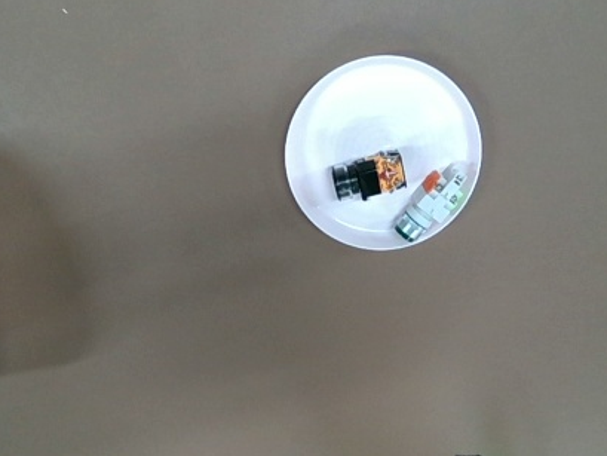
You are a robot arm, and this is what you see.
**Seen from the camera, which is farther off, the surface at (x=407, y=431) or the surface at (x=566, y=216)?**
the surface at (x=407, y=431)

**What's the distance between the surface at (x=423, y=222) and the surface at (x=359, y=0) in cm? Roughly is fine.**
21 centimetres

**The surface at (x=576, y=92) — depth in cm? Roughly is fine.**
53 centimetres

**How far off is the surface at (x=183, y=238) from whoever took this picture in cm? Roughly is fine.**
60 centimetres

**How long would a straight line from the surface at (x=576, y=92) to the surface at (x=407, y=431) be in cm? Roughly is fine.**
41 centimetres

**Work out how far the surface at (x=423, y=222) is from the camera's viewpoint. Report lengths in cm. Roughly is fine.**
55 centimetres

**What depth does the camera see the surface at (x=359, y=0) at in cm? Roughly is fine.**
52 centimetres

